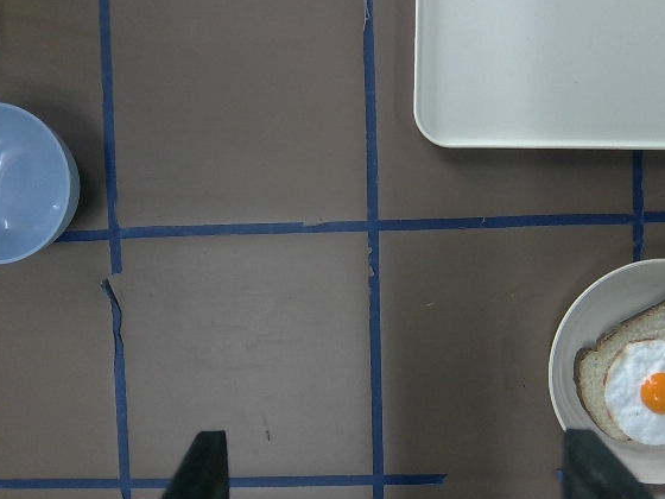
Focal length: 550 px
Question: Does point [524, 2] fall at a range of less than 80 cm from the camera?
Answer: yes

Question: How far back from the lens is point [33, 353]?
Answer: 52.9 cm

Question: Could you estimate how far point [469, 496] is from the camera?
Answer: 51.3 cm

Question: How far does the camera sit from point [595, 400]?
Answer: 48.3 cm

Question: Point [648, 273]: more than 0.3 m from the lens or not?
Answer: yes

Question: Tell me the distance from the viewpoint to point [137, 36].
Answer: 50.6 cm

